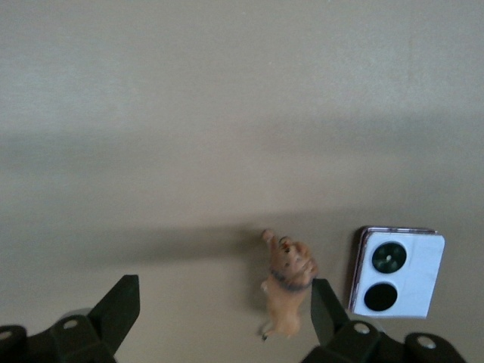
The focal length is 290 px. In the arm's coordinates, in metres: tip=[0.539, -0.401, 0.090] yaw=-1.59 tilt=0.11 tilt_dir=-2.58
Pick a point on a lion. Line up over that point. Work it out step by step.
Lion: at (286, 285)
Spot straight below the gripper: (226, 236)
Error right in the image: about 0.042 m
Error up in the image: about -0.018 m
Image right, in the arm's axes = (cos(yaw), sin(yaw)) = (cos(-1.59), sin(-1.59)) = (-0.019, -1.000)
Image up, in the arm's axes = (-sin(yaw), cos(yaw)) = (1.000, -0.019)
Move = error right * image right + error up * image up = 0.042 * (-0.019, -1.000) + (-0.018) * (1.000, -0.019) = (-0.019, -0.042) m
New position = tip + move = (0.539, -0.401) + (-0.019, -0.042) = (0.520, -0.443) m
Distance to move = sqrt((-0.019)^2 + (-0.042)^2) = 0.046 m
Lined up already (within 0.02 m)? 0.046 >= 0.02, so no
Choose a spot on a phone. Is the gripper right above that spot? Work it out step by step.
Phone: at (397, 271)
Spot straight below the gripper: (226, 236)
Error right in the image: about 0.150 m
Error up in the image: about -0.033 m
Image right, in the arm's axes = (cos(yaw), sin(yaw)) = (cos(-1.59), sin(-1.59)) = (-0.019, -1.000)
Image up, in the arm's axes = (-sin(yaw), cos(yaw)) = (1.000, -0.019)
Move = error right * image right + error up * image up = 0.150 * (-0.019, -1.000) + (-0.033) * (1.000, -0.019) = (-0.036, -0.149) m
New position = tip + move = (0.539, -0.401) + (-0.036, -0.149) = (0.503, -0.550) m
Distance to move = sqrt((-0.036)^2 + (-0.149)^2) = 0.153 m
Lined up (within 0.02 m)? 0.153 >= 0.02, so no
